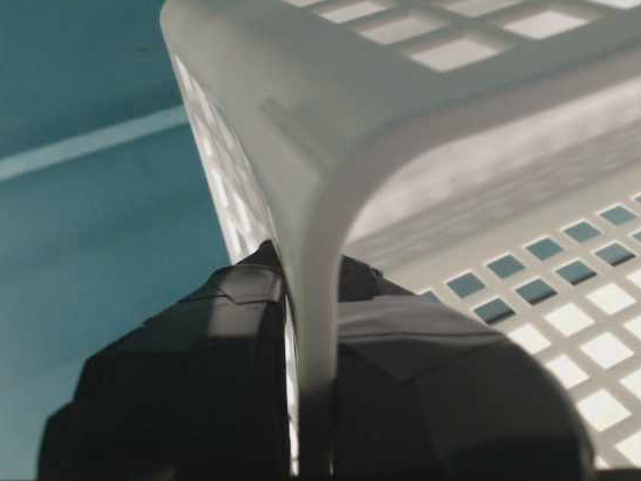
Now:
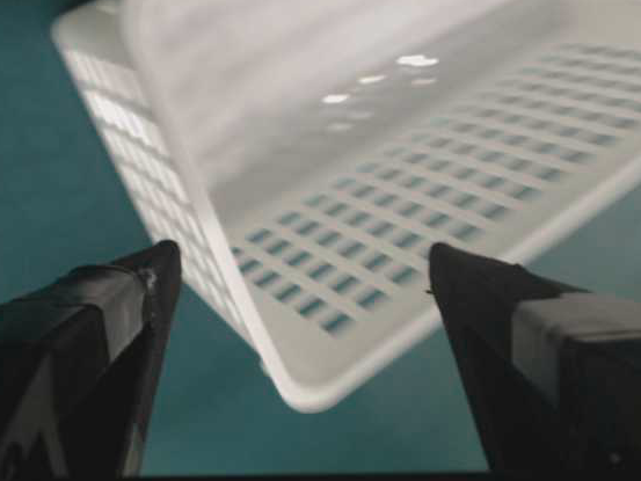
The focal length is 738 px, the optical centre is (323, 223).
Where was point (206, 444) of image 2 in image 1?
[88, 271]
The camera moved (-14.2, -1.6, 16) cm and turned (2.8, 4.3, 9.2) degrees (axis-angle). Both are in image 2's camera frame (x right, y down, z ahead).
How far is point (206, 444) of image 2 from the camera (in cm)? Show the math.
Match in image 1: (88, 271)
Lens distortion: small
Corrected for the turn = (88, 271) rotated by (-2.8, -4.3, -9.2) degrees = (38, 352)
Shift in x = 38 - 206 = -168 px
Pixels from centre = 38 - 323 = -285 px
Depth = (focal length * move right - pixels from centre * move ahead) / shift = (738 * (-14.2) - (-285) * 16) / (-168) = (-10479.6 - (-4560)) / (-168) = -5919.6 / (-168) = 35.2 cm
